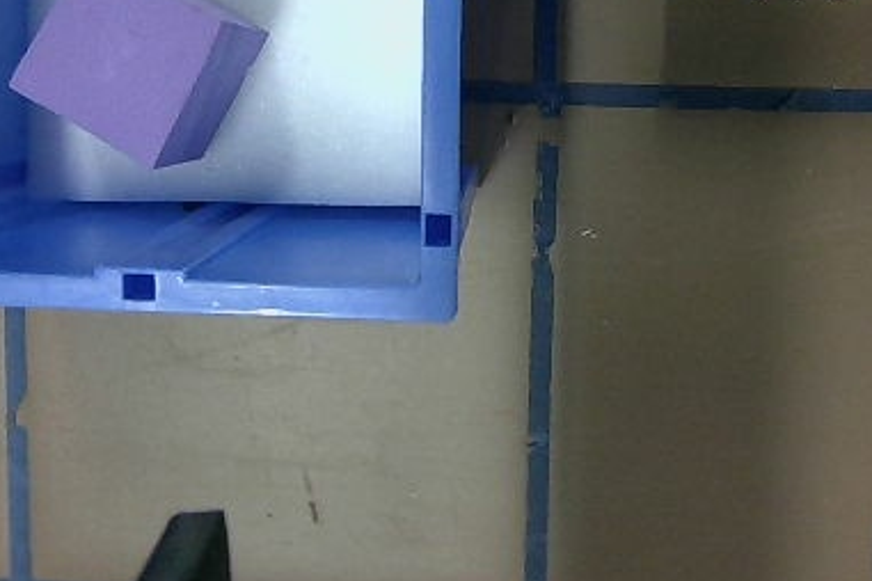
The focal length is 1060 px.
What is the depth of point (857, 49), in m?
0.446
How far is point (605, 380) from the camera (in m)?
0.467
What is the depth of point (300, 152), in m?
0.431
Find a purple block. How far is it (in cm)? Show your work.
Position in the image: (133, 53)
Edges: (51, 10), (227, 108)
Span in pixels = sqrt((227 - 51)^2 + (108 - 10)^2) = 201 px
Real span: about 7.4 cm
Distance from the camera = focal length * real span / span in pixels = 1060 * 7.4 / 201 = 39.0 cm
